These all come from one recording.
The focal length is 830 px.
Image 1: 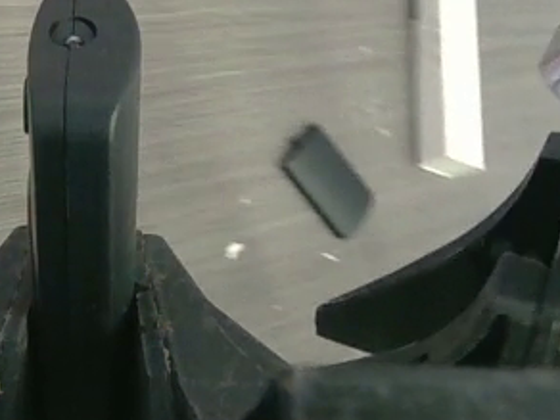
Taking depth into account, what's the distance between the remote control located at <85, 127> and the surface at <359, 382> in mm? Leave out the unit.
56
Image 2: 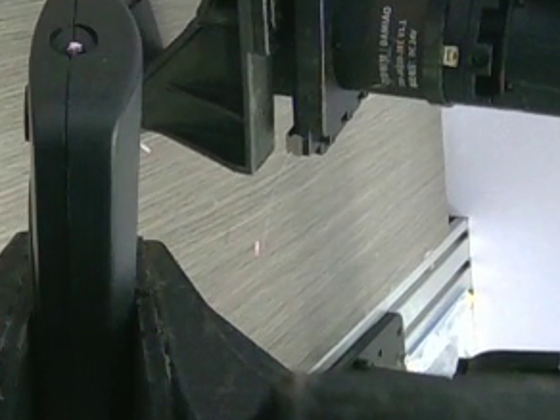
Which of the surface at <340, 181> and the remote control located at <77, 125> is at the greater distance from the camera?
surface at <340, 181>
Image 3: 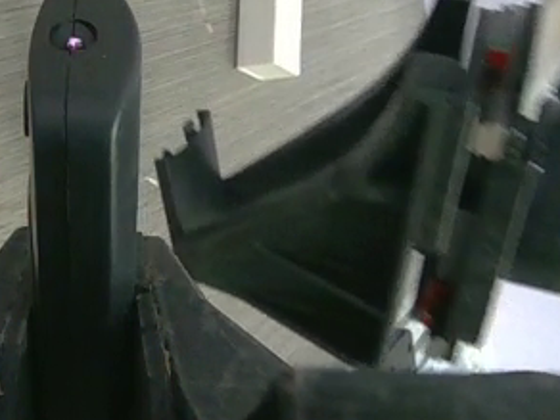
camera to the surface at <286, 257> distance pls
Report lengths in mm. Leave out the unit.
276
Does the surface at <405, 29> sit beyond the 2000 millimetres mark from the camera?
no
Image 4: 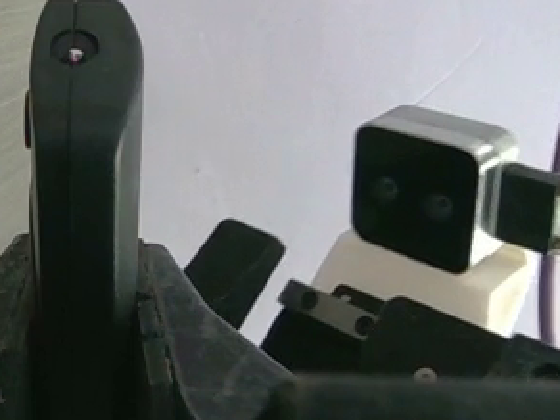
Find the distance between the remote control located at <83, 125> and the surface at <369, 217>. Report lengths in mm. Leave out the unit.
196
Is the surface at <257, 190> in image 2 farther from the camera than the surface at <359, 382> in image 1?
yes
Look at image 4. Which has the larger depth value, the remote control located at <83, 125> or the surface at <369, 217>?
surface at <369, 217>
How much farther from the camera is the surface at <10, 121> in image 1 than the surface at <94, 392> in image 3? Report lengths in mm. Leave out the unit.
246
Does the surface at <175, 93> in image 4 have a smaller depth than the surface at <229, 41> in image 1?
no
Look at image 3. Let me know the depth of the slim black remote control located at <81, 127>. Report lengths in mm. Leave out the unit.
86
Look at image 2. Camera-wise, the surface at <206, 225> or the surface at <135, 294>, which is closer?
surface at <135, 294>
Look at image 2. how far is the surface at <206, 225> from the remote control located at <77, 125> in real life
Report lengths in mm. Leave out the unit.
355
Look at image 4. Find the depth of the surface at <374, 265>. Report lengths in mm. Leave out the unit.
278
